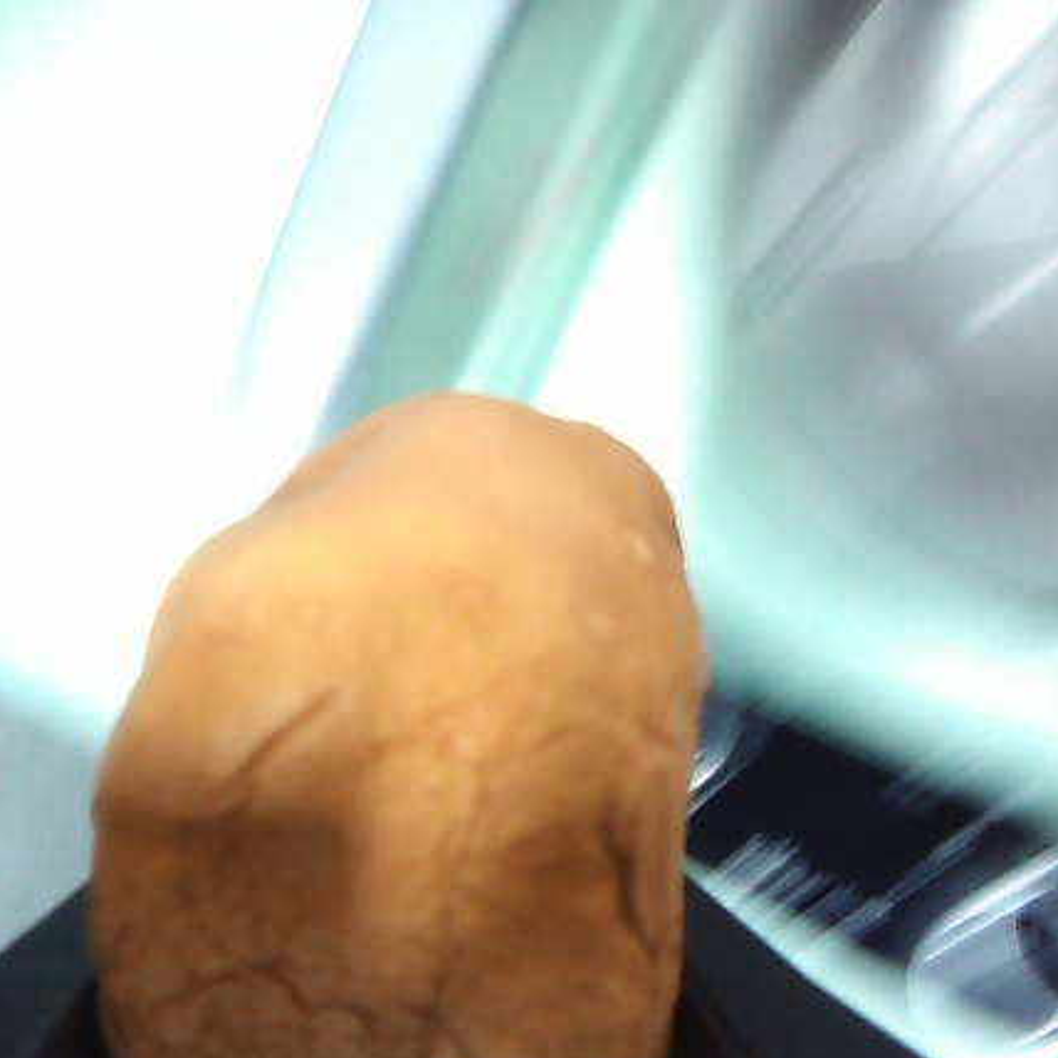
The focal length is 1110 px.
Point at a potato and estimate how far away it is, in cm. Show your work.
Pixel: (404, 819)
Opposite edges: (97, 789), (685, 789)
Apparent size = 685 - 97 = 588 px
True size ≈ 4.4 cm
Distance = focal length * true size / apparent size = 1110 * 4.4 / 588 = 8.3 cm
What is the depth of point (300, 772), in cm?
7.9
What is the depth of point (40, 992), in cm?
8.5
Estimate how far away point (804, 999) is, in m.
0.084
